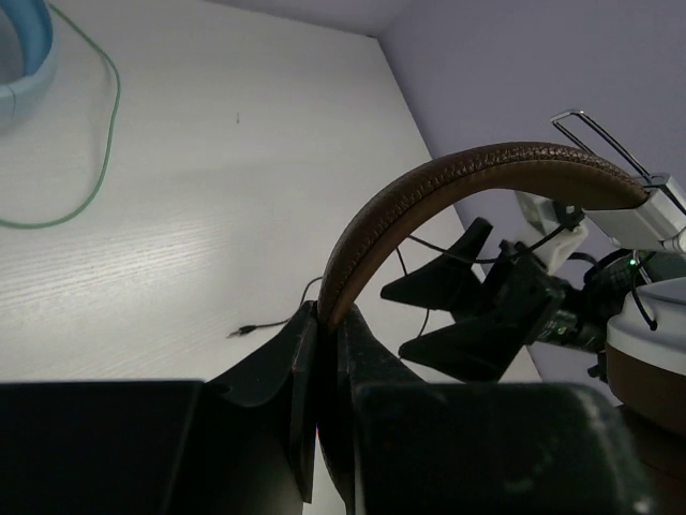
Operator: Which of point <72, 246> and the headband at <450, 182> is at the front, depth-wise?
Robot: headband at <450, 182>
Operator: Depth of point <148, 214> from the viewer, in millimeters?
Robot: 438
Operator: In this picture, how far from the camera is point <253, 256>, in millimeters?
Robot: 510
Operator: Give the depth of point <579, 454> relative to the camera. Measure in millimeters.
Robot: 31
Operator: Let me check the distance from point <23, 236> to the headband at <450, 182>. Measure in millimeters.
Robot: 388
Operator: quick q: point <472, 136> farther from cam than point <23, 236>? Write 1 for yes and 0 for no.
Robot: 1
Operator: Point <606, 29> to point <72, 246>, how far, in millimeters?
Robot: 803
